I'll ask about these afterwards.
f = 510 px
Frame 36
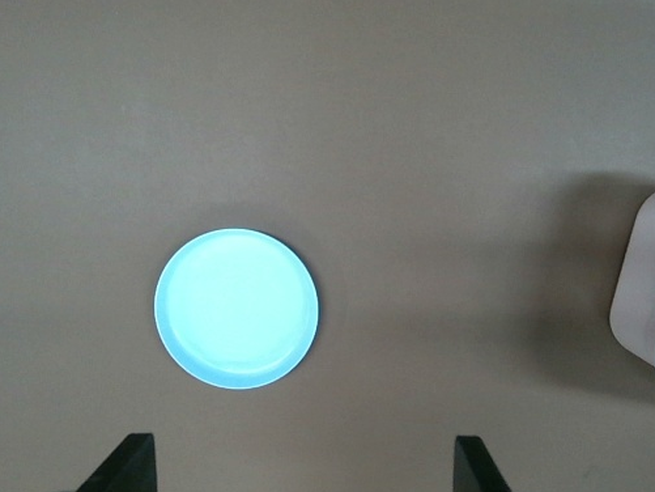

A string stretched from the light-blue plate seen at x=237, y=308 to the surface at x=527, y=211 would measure 35.2 cm.
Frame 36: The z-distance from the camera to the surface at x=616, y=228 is 57.7 cm.
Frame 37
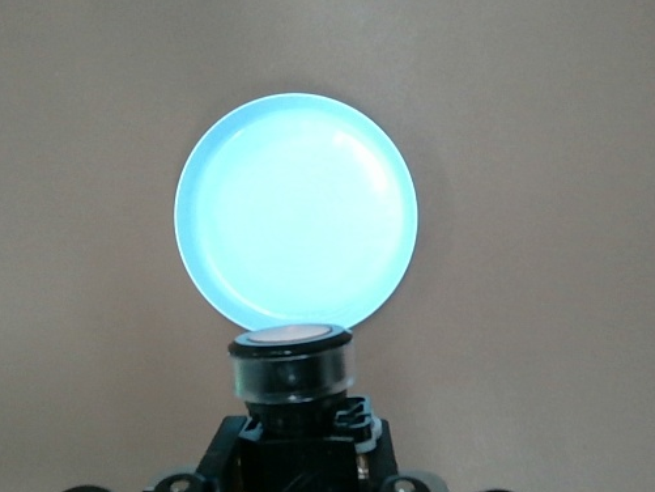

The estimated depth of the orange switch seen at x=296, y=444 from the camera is 12.8 cm.
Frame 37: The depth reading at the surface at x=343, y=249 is 40.2 cm.
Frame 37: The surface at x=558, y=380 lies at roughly 39.8 cm from the camera.
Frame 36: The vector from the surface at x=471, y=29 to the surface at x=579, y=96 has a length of 14.2 cm.
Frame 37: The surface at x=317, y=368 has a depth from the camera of 13.0 cm.
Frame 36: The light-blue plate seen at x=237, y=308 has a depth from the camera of 58.9 cm.
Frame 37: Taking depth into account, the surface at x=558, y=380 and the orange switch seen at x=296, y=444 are 33.7 cm apart.
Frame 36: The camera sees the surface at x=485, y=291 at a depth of 58.6 cm.
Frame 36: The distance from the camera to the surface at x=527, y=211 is 57.7 cm.
